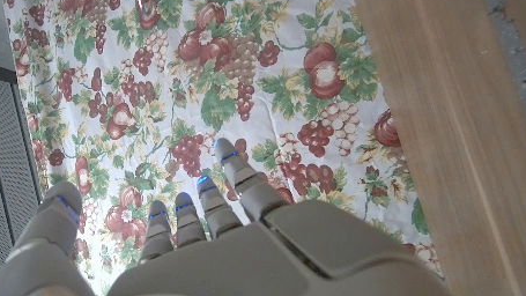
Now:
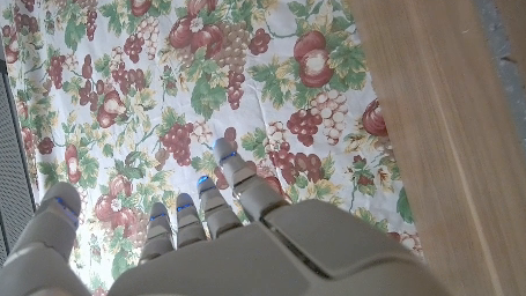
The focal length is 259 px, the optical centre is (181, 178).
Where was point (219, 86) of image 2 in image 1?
[228, 97]
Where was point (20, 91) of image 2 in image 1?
[30, 104]
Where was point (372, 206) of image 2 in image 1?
[386, 217]
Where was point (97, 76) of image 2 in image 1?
[107, 89]
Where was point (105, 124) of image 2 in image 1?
[115, 135]
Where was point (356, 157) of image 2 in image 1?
[369, 168]
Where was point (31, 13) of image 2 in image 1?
[41, 27]
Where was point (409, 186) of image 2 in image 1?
[424, 197]
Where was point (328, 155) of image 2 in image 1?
[341, 166]
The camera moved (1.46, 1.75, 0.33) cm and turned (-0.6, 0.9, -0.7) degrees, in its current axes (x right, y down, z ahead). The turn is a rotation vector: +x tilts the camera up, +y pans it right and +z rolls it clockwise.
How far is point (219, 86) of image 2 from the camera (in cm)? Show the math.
Match in image 1: (228, 97)
Lens distortion: small, but non-square pixels can throw off triangulation
Estimated depth: about 54.2 cm
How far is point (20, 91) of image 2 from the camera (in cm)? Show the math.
Match in image 1: (30, 104)
Lens distortion: small, but non-square pixels can throw off triangulation
Estimated depth: about 76.4 cm
